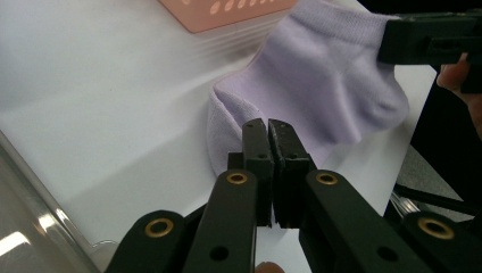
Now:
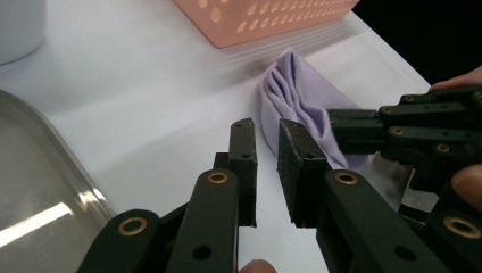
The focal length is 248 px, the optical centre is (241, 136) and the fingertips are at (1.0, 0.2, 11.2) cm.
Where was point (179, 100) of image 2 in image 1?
[148, 90]
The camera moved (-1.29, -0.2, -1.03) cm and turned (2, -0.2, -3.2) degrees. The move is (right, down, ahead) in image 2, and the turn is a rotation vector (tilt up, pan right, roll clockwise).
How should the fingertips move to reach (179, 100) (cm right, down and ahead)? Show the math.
Same point in image 1: (148, 90)
Lens distortion: small
Corrected for the turn = (148, 90) rotated by (-2, 0.2, 3.2) degrees = (152, 94)
Shift in x = 152 - 179 = -27 px
Pixels from centre = 152 - 241 = -89 px
Depth = (focal length · move right - pixels from centre · move ahead) / shift = (248 · (-1.29) - (-89) · (-1.03)) / (-27) = (-319.92 - 91.67) / (-27) = -411.59 / (-27) = 15.2 cm
Right of the camera = (x - centre x) · depth / focal length = (179 - 241) · 15.2 / 248 = -3.8 cm
Down from the camera = (y - centre y) · depth / focal length = (100 - 136) · 15.2 / 248 = -2.2 cm
From the fingertips = (right, down, depth) - fingertips = (-3.8, -2.2, 15.2) - (1.0, 0.2, 11.2) = (-4.8, -2.4, 4.0) cm
Between the fingers? no
